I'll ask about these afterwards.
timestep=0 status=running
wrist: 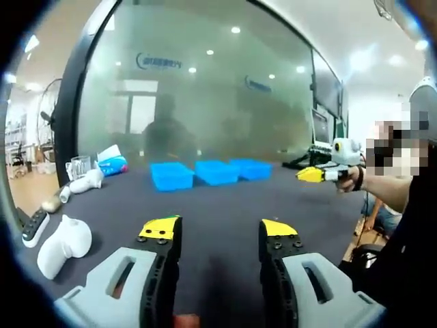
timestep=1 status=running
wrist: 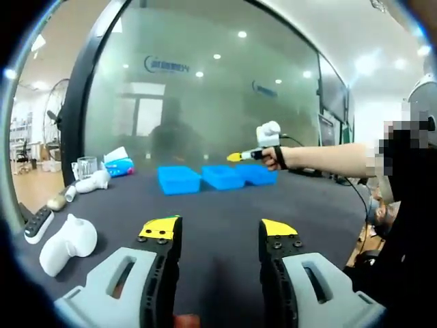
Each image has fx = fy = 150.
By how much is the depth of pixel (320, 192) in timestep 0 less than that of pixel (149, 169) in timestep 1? 15.4cm.
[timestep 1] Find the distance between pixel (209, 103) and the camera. 72.4cm.
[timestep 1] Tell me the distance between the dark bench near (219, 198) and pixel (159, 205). 18.6cm.
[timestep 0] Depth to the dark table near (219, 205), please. 38.7cm.
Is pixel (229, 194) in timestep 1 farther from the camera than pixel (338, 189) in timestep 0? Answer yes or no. Yes.
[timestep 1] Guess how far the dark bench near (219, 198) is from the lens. 45.4cm.
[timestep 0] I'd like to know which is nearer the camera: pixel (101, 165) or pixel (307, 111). Pixel (101, 165).
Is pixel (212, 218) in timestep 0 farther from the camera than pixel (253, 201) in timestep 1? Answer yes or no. No.
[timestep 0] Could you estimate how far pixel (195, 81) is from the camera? 67.7cm.
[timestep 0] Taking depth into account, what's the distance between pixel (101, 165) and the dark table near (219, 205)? 48.3cm.
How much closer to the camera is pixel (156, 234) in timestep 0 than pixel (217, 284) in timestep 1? 6.2cm.
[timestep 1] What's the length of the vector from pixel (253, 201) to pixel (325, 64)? 97.5cm.
